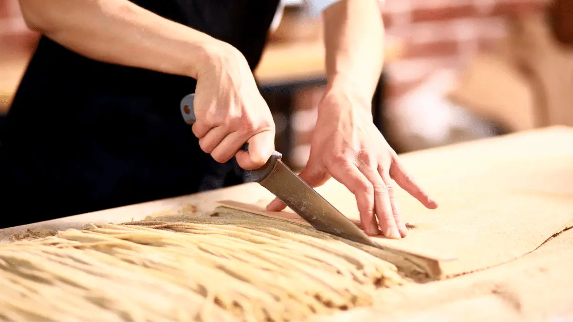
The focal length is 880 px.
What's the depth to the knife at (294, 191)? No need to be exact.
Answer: approx. 97 centimetres
